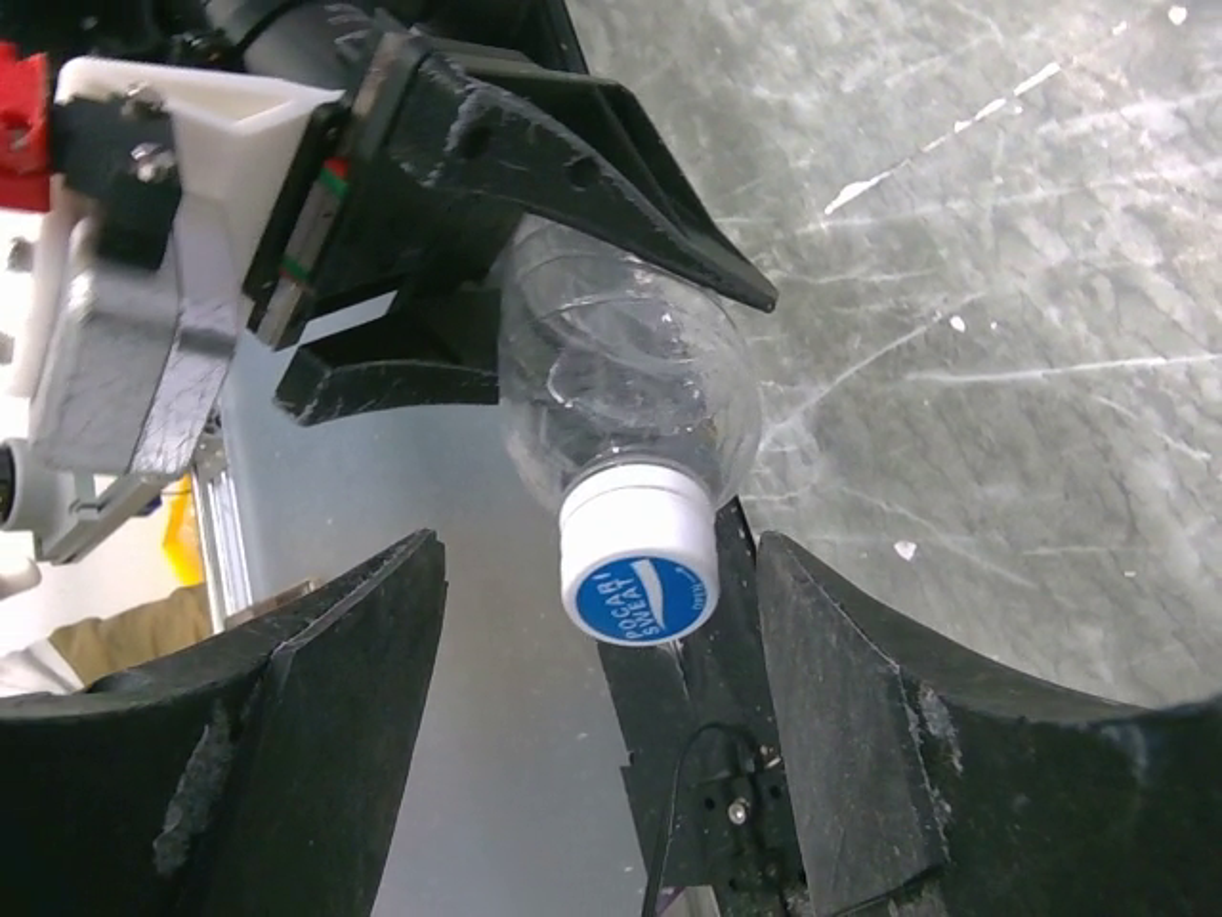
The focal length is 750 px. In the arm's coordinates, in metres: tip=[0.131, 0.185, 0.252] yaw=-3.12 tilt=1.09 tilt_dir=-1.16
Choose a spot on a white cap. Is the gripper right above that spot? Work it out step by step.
White cap: at (638, 539)
Spot straight below the gripper: (598, 547)
Gap right in the picture ~ 0.016 m
Gap up in the picture ~ 0.002 m
Picture right, in the arm's axes = (cos(yaw), sin(yaw)) = (cos(-3.12), sin(-3.12)) = (-1.000, -0.022)
Picture up, in the arm's axes = (-sin(yaw), cos(yaw)) = (0.022, -1.000)
Move = gap right * picture right + gap up * picture up = 0.016 * (-1.000, -0.022) + 0.002 * (0.022, -1.000) = (-0.016, -0.002) m
Goal = tip + move = (0.131, 0.185) + (-0.016, -0.002) = (0.115, 0.183) m
Distance to move = sqrt((-0.016)**2 + (-0.002)**2) = 0.016 m
Lined up (within 0.02 m)? 0.016 < 0.02, so yes
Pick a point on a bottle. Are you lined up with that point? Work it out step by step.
Bottle: at (631, 390)
Spot straight below the gripper: (598, 547)
Gap right in the picture ~ 0.002 m
Gap up in the picture ~ 0.032 m
Picture right, in the arm's axes = (cos(yaw), sin(yaw)) = (cos(-3.12), sin(-3.12)) = (-1.000, -0.022)
Picture up, in the arm's axes = (-sin(yaw), cos(yaw)) = (0.022, -1.000)
Move = gap right * picture right + gap up * picture up = 0.002 * (-1.000, -0.022) + 0.032 * (0.022, -1.000) = (-0.001, -0.032) m
Goal = tip + move = (0.131, 0.185) + (-0.001, -0.032) = (0.130, 0.153) m
Distance to move = sqrt((-0.001)**2 + (-0.032)**2) = 0.032 m
Lined up (within 0.02 m)? 0.032 >= 0.02, so no
